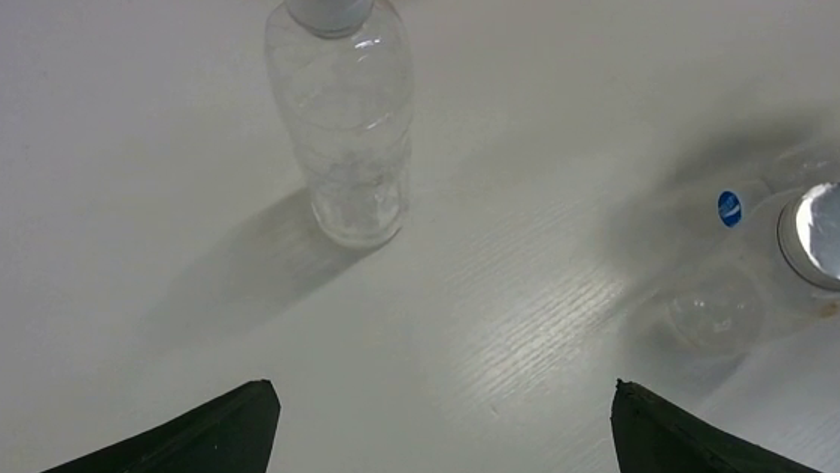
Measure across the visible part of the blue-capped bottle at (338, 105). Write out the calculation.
Actual size ≈ 5.8 cm
Edges: (277, 105), (411, 105)
Size in pixels = 411 - 277 = 134 px
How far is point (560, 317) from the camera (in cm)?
38.9
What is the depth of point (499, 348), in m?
0.380
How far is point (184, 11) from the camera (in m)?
0.422
